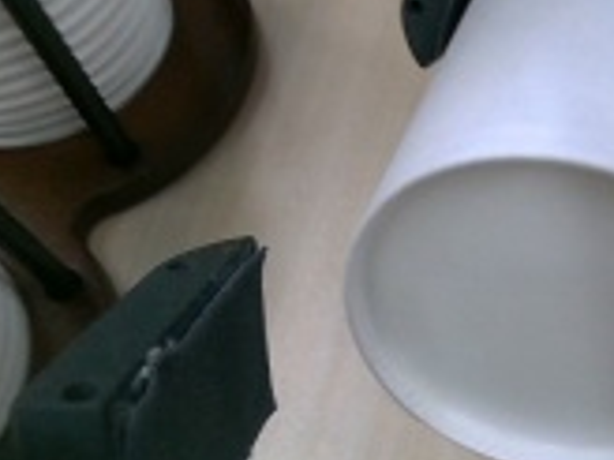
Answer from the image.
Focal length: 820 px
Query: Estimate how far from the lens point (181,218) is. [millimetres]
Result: 227 mm.
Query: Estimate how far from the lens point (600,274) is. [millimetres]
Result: 92 mm.
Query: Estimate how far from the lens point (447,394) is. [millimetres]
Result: 113 mm.
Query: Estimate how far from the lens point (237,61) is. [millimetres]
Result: 235 mm.
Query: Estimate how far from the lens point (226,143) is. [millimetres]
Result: 236 mm.
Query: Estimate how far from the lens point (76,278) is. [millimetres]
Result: 209 mm.
